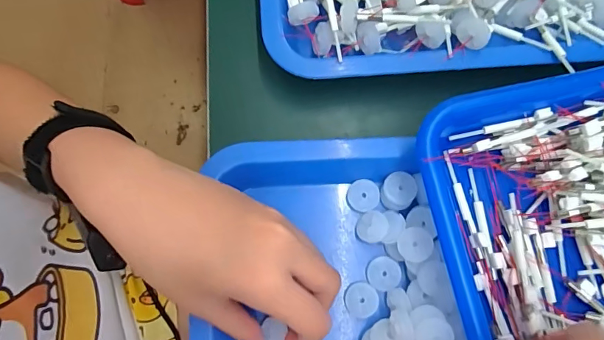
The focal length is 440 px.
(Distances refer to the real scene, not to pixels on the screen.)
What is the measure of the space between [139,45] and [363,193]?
105.0 centimetres

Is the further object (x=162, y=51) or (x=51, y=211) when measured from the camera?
(x=162, y=51)

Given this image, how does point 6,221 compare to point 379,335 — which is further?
point 6,221

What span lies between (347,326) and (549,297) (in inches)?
4.65

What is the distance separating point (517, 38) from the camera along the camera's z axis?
294mm

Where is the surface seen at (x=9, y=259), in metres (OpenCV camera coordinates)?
(-0.225, 0.069, 0.340)

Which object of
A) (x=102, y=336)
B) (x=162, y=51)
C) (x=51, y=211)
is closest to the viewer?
(x=51, y=211)

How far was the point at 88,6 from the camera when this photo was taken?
46.21 inches

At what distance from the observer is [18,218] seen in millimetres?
344

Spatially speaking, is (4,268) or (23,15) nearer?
(4,268)

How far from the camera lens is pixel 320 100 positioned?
32.3cm

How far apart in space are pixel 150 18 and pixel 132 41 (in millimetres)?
78

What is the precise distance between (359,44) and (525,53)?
108 millimetres

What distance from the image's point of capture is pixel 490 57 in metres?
0.29

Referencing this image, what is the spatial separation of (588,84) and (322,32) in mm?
162

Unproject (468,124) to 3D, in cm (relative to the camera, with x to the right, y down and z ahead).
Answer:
(9.6, -2.7, 25.7)

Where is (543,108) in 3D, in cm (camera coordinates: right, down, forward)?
(13.9, -3.5, 25.5)

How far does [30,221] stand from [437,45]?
33.8 cm

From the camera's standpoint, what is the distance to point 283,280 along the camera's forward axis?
21.8 centimetres

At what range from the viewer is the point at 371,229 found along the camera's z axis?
0.28 metres

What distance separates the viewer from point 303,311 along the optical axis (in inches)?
8.83

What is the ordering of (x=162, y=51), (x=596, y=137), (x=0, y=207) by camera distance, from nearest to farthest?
(x=596, y=137), (x=0, y=207), (x=162, y=51)

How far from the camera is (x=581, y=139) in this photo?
0.24 meters
